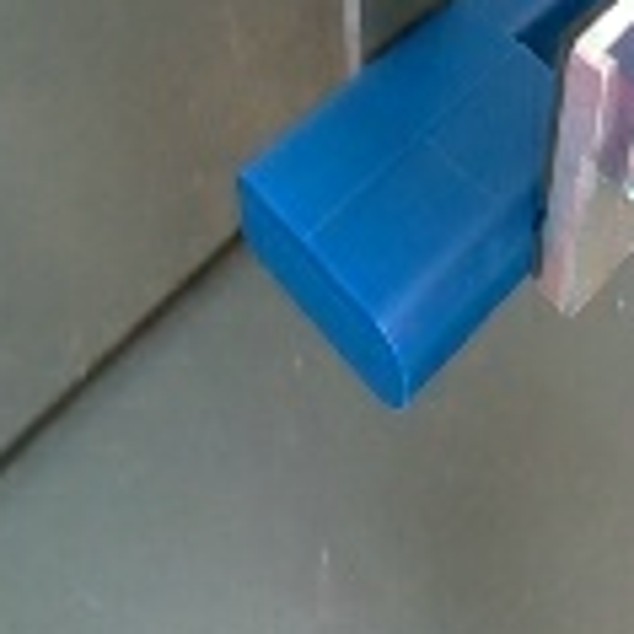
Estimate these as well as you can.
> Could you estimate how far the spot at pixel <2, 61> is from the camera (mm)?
About 268 mm
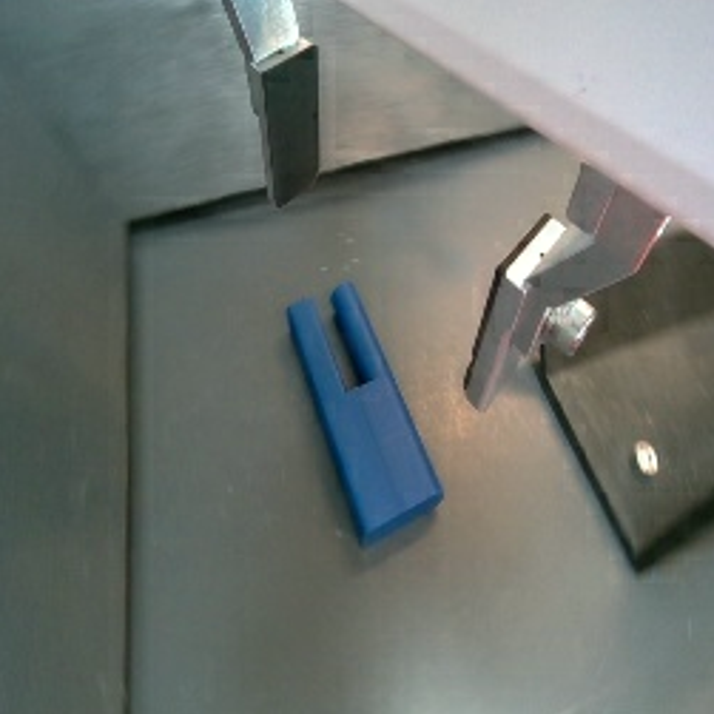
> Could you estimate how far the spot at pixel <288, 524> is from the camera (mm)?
About 196 mm
